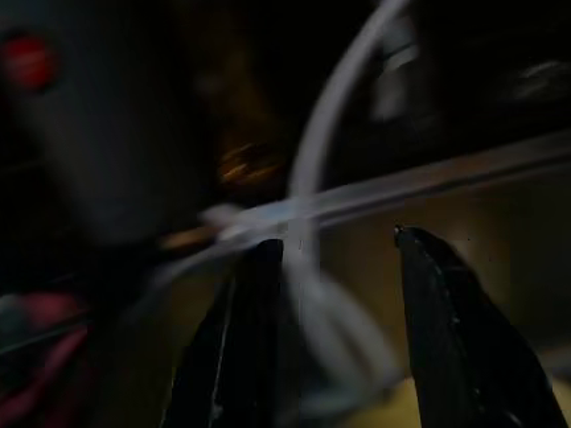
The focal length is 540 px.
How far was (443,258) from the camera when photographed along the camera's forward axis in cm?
9.1

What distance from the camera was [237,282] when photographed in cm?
8.9

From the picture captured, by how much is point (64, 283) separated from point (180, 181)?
13.2cm

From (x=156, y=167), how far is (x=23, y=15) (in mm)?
133

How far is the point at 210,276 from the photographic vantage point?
0.41m

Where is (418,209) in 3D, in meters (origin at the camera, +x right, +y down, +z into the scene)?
(0.098, -0.004, 0.387)

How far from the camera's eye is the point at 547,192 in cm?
37.3

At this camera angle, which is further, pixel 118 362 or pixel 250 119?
pixel 250 119

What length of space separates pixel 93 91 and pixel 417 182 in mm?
246

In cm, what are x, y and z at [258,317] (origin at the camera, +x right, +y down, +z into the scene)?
(-0.4, 1.6, 8.3)

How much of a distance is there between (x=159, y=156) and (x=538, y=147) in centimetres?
29.2

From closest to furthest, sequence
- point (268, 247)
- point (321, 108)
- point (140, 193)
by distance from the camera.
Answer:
point (268, 247)
point (321, 108)
point (140, 193)

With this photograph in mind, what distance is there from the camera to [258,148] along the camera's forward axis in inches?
17.24

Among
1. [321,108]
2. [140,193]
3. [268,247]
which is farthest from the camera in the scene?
[140,193]

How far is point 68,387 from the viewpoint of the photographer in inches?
10.90

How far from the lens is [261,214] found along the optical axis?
44.0cm

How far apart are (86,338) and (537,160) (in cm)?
33.6

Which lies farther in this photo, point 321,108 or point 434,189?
point 434,189

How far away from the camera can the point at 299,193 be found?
305 mm

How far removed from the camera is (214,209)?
441 millimetres

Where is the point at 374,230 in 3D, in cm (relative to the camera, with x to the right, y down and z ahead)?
(6.6, 1.1, 39.3)

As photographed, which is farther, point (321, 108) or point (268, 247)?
point (321, 108)

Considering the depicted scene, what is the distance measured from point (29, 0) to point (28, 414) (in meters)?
0.25
